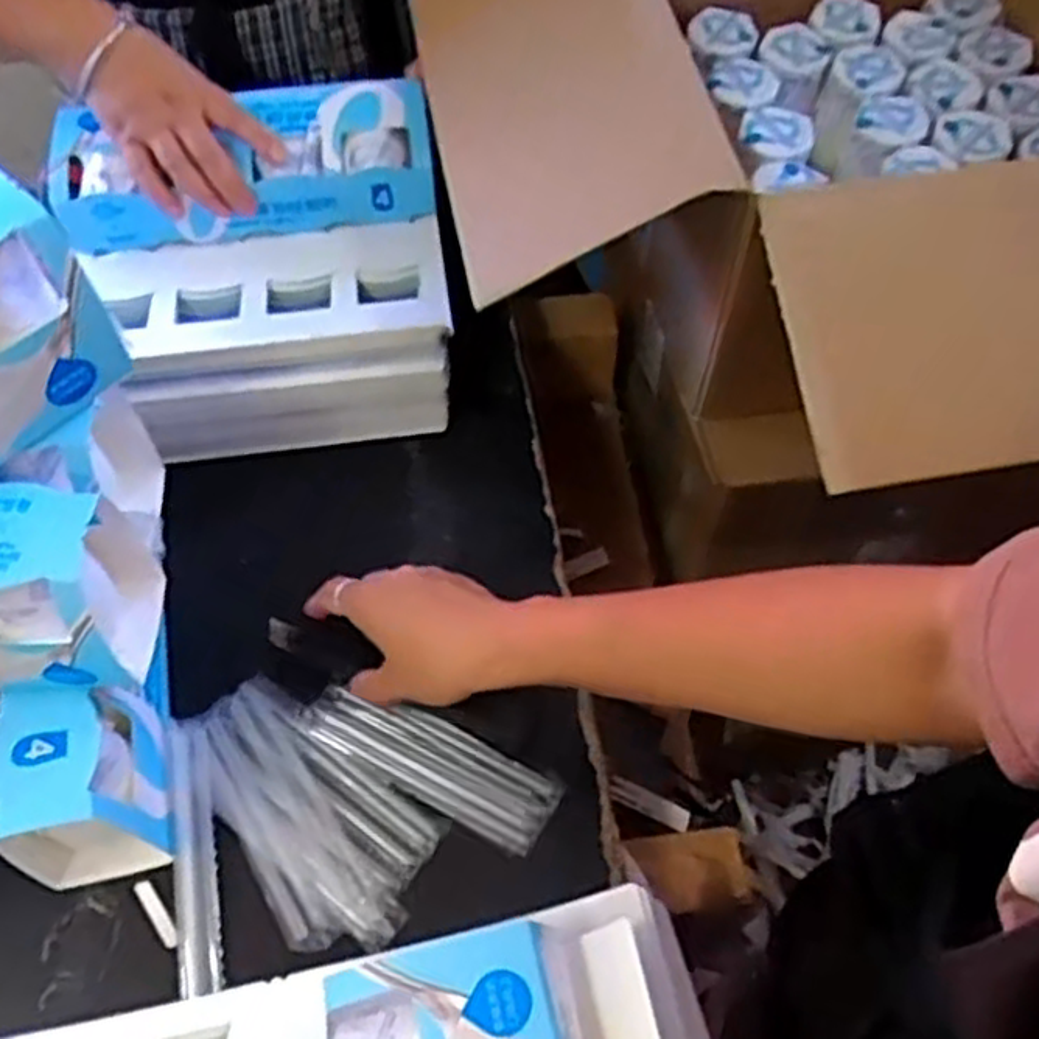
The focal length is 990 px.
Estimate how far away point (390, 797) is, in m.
0.556
